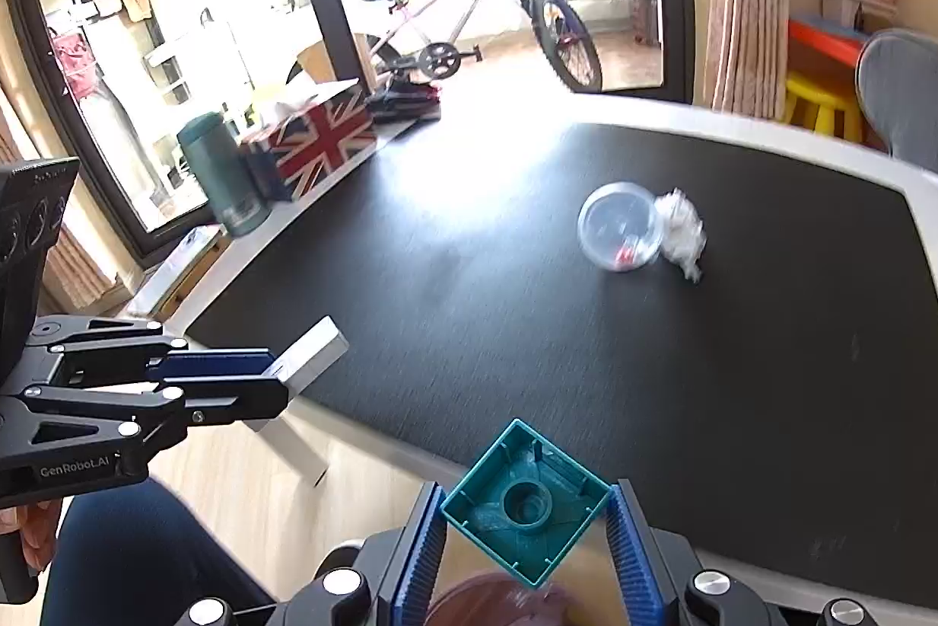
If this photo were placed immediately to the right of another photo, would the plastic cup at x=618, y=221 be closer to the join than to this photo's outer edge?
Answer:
no
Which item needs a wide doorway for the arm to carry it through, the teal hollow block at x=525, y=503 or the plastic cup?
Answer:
the plastic cup
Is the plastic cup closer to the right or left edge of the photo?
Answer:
right
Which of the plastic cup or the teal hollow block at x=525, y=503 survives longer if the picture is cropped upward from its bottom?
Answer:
the plastic cup
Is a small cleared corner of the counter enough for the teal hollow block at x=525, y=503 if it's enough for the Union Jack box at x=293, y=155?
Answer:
yes
